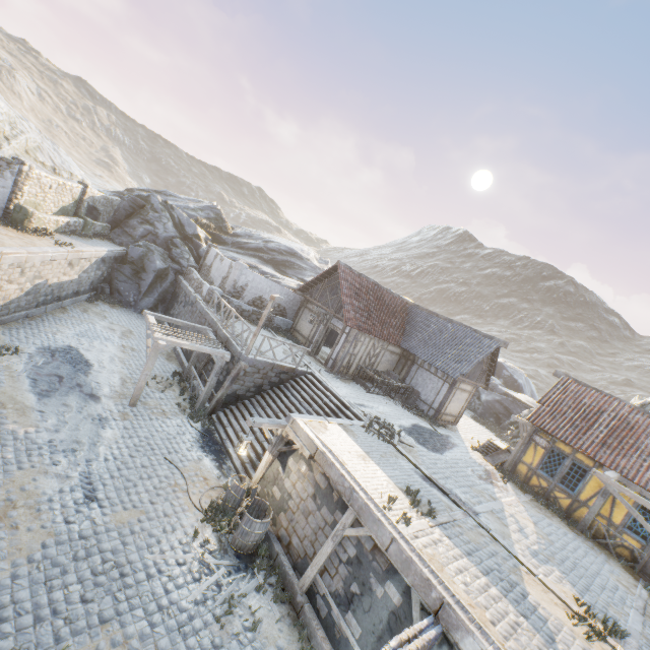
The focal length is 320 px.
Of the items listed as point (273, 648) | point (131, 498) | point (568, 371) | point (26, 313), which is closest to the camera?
point (273, 648)

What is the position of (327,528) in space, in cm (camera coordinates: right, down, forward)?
(7, 554, 884)

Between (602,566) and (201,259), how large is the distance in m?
27.6

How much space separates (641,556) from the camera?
12422mm

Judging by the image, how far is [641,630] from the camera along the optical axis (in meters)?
8.77

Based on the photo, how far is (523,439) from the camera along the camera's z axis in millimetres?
16000

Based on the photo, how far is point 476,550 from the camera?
28.3 ft

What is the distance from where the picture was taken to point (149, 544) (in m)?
8.17

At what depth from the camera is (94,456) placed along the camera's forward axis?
989cm

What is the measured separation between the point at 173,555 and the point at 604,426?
58.3 ft

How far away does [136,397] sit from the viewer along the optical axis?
42.2 feet

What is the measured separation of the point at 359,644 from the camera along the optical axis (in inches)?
285

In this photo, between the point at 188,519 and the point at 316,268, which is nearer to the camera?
the point at 188,519

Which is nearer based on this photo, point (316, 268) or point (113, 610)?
point (113, 610)

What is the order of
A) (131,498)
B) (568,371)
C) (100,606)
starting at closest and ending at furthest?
1. (100,606)
2. (131,498)
3. (568,371)

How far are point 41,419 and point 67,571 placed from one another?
17.5ft

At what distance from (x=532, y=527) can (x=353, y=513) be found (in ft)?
25.9

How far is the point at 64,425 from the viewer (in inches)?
412

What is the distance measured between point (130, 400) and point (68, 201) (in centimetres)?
1601

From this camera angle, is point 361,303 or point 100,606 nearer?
point 100,606

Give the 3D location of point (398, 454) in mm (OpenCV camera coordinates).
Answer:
(2793, 4912, 12328)

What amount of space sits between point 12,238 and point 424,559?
20.1 m

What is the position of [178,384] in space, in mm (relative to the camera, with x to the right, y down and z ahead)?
(-7260, 2939, 16078)
